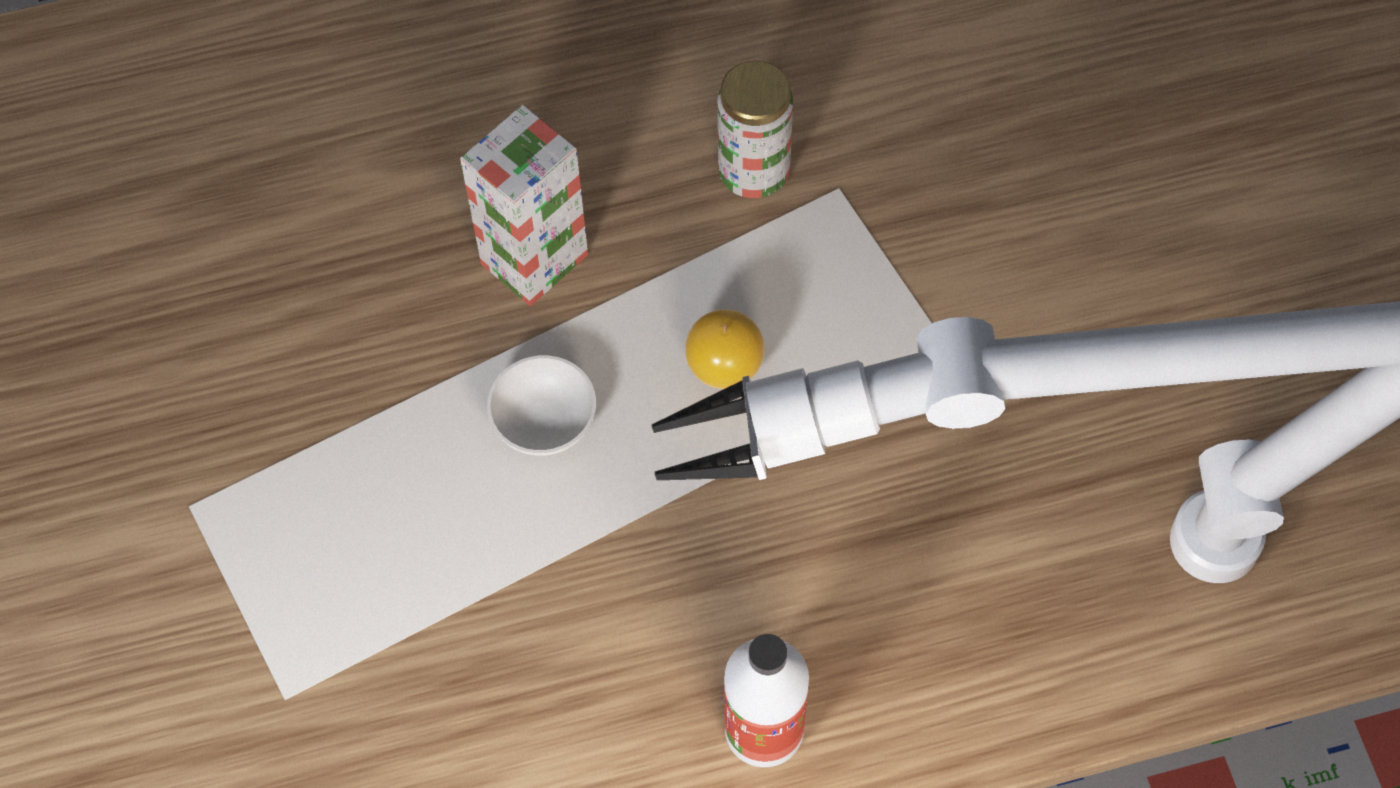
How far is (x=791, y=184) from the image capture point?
7.097 ft

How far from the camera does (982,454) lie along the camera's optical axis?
2.034 m

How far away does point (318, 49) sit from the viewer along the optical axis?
7.345 feet

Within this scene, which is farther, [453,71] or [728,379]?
[453,71]

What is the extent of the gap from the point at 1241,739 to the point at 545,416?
109.3 centimetres

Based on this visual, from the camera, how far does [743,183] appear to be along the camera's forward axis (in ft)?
6.985

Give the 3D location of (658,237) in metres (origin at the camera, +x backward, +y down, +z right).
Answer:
(-2.139, -0.148, -0.039)

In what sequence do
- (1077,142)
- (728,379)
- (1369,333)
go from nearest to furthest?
(1369,333) → (728,379) → (1077,142)

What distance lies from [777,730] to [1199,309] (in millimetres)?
601

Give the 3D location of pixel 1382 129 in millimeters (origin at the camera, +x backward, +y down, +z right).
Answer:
(-2183, -256, 661)

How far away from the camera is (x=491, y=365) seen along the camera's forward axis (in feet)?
6.817

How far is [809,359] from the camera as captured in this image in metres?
2.077

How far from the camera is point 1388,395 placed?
1.704 meters

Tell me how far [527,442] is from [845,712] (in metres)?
0.377

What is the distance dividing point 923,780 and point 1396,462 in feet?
1.727

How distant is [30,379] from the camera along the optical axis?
6.819ft

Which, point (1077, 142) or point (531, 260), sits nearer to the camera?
point (531, 260)
